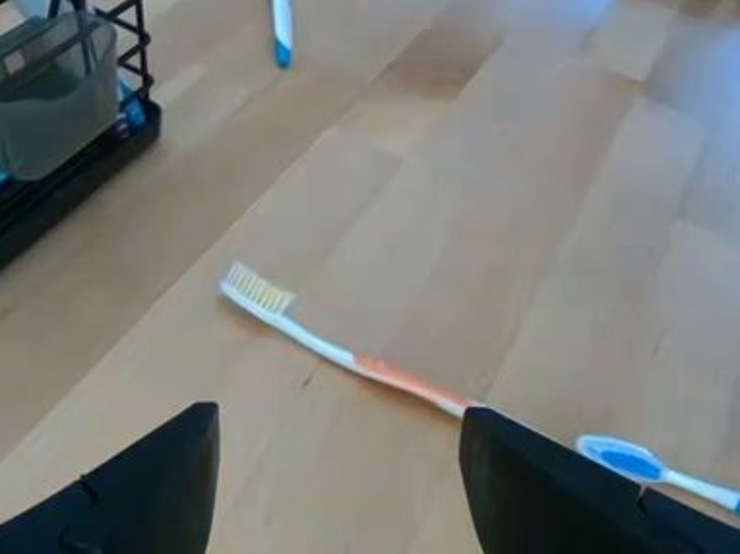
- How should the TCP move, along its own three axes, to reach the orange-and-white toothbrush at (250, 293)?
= Left: 2.4 centimetres, down: 2.9 centimetres, forward: 17.2 centimetres
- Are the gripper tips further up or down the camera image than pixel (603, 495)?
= Up
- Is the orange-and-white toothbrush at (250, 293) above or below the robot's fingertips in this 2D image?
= Above
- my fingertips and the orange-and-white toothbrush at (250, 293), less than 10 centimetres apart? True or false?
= False
